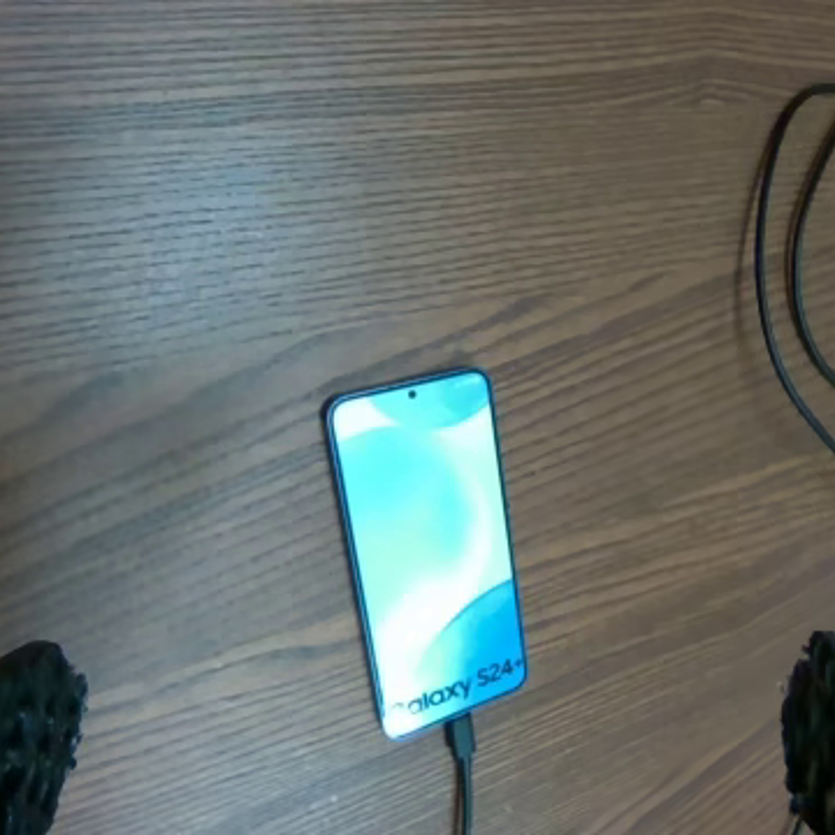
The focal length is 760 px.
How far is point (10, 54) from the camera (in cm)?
24.4
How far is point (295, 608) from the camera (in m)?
0.315
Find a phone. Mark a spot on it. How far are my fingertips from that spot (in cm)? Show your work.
Where the fingertips would meet: at (435, 686), depth ≈ 9.5 cm
Phone: at (411, 430), depth ≈ 31.7 cm
Ahead = object depth - fingertip depth = 31.7 - 9.5 = 22.2 cm
Right of the fingertips ≈ -1.2 cm
Down from the fingertips ≈ -2.9 cm
Straight-line distance = √(ahead² + right² + down²) = √(22.2² + (-1.2)² + (-2.9)²) = 22.4 cm
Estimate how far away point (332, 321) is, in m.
0.305
